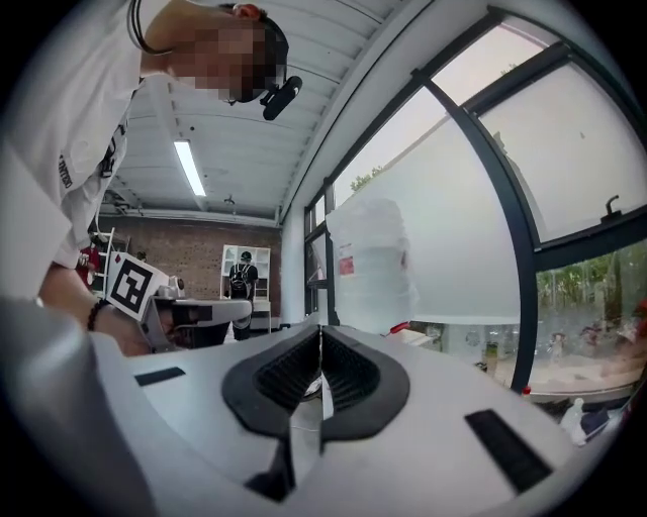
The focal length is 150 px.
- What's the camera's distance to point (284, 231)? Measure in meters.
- It's 3.486 m away.
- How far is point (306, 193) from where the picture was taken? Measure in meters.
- Roughly 2.546 m from the viewpoint.
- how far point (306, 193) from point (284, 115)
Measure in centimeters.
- I'd say 129.4 cm.
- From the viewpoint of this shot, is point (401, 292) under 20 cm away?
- No.
